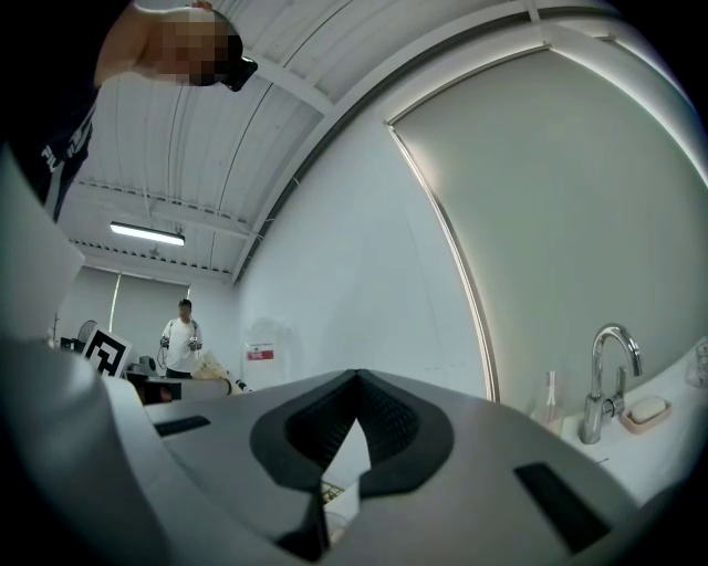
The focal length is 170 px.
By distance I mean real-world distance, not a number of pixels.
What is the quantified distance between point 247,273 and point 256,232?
1.07m

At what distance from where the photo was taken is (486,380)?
0.34 m

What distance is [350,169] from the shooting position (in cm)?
93.4

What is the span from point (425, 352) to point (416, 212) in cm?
47.3

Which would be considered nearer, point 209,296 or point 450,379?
point 450,379

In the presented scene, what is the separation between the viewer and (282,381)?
1.00 meters

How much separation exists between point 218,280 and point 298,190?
334.5 cm

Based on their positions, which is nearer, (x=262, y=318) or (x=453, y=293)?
(x=453, y=293)

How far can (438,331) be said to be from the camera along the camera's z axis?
0.44 m

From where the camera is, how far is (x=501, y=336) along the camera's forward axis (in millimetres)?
433

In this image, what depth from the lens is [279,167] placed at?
1530mm

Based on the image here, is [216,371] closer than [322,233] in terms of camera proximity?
Yes

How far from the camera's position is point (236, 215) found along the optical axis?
2.01 m

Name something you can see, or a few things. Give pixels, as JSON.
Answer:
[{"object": "chrome faucet", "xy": [592, 418]}]

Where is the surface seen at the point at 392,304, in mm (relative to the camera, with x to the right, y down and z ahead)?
(119, 59, 566)

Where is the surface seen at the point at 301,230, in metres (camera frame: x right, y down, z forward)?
(-0.449, -0.457, 1.260)

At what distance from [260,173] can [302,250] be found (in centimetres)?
131.3

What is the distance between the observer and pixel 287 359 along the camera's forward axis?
106.7 centimetres
